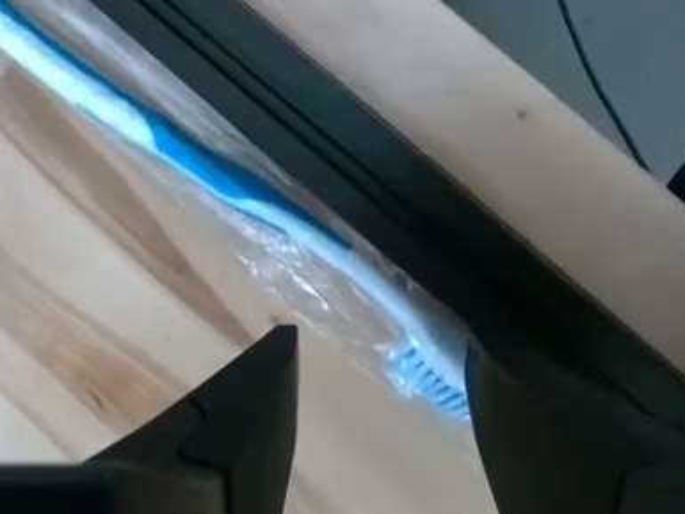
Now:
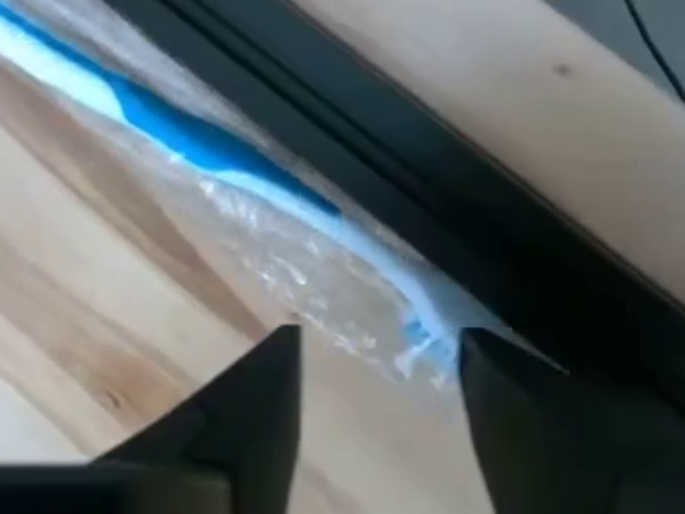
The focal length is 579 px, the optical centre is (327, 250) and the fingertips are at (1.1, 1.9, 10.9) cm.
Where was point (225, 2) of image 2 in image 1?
[238, 42]
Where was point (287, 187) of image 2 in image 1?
[300, 220]
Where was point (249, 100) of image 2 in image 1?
[260, 131]
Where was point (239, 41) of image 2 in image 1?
[250, 78]
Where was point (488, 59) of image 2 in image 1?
[464, 105]
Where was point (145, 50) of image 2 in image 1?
[165, 80]
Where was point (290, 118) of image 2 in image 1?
[299, 152]
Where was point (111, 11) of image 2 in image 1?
[134, 42]
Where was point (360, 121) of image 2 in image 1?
[363, 160]
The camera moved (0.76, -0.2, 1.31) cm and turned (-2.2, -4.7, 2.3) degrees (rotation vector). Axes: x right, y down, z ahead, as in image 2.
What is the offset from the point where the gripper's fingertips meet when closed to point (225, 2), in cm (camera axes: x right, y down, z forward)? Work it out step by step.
Match in image 1: (238, 42)
Lens distortion: small
With the camera's turn undone = (238, 42) rotated by (2.2, 4.7, -2.3) degrees = (276, 22)
Parallax in x = 276 − 225 = 51 px
Pixels from centre = 276 − 327 = -51 px
Depth = (focal length × move right − pixels from centre × move ahead) / parallax = (579 × 0.76 − (-51) × 1.31) / 51 = (440.04 − (-66.81)) / 51 = 506.85 / 51 = 9.9 cm
Right of the camera = (x − centre x) × depth / focal length = (225 − 327) × 9.9 / 579 = -1.7 cm
Down from the camera = (y − centre y) × depth / focal length = (2 − 250) × 9.9 / 579 = -4.2 cm
From the fingertips = (right, down, depth) − fingertips = (-1.7, -4.2, 9.9) − (1.1, 1.9, 10.9) = (-2.8, -6.1, -1.0) cm
Would closing now pinch that exact spot? no
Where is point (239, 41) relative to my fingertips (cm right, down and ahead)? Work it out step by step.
Match in image 1: (250, 78)
Lens distortion: small
With the camera's turn undone = (250, 78) rotated by (2.2, 4.7, -2.3) degrees = (290, 57)
Parallax in x = 290 − 239 = 51 px
Pixels from centre = 290 − 327 = -37 px
Depth = (focal length × move right − pixels from centre × move ahead) / parallax = (579 × 0.76 − (-37) × 1.31) / 51 = (440.04 − (-48.47)) / 51 = 488.51 / 51 = 9.6 cm
Right of the camera = (x − centre x) × depth / focal length = (239 − 327) × 9.6 / 579 = -1.5 cm
Down from the camera = (y − centre y) × depth / focal length = (41 − 250) × 9.6 / 579 = -3.5 cm
From the fingertips = (right, down, depth) − fingertips = (-1.5, -3.5, 9.6) − (1.1, 1.9, 10.9) = (-2.6, -5.4, -1.3) cm
Would closing now pinch that exact spot? no
